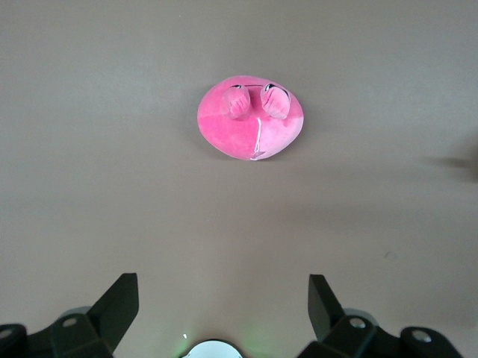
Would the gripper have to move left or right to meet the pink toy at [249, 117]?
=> Right
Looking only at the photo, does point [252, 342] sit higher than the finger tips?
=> No
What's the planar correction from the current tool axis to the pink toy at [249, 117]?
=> Right 2.4 cm / up 14.0 cm
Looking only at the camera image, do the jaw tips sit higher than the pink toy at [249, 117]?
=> No
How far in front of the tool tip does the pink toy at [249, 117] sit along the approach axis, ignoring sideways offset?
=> 32.1 cm
